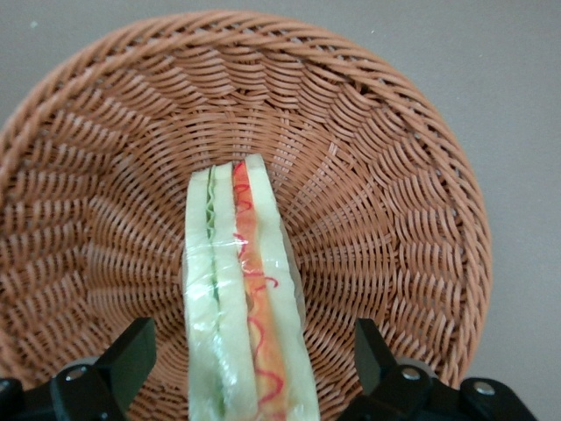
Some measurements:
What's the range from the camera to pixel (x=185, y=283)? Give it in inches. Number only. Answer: 6.4
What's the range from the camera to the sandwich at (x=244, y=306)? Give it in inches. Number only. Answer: 5.8
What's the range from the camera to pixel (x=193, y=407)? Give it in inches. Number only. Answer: 5.3
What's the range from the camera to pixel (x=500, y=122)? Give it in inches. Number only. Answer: 8.9
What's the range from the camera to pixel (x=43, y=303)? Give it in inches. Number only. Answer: 8.5
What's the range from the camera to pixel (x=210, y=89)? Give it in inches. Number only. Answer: 8.1
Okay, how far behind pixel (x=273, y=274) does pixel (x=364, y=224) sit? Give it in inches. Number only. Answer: 2.8
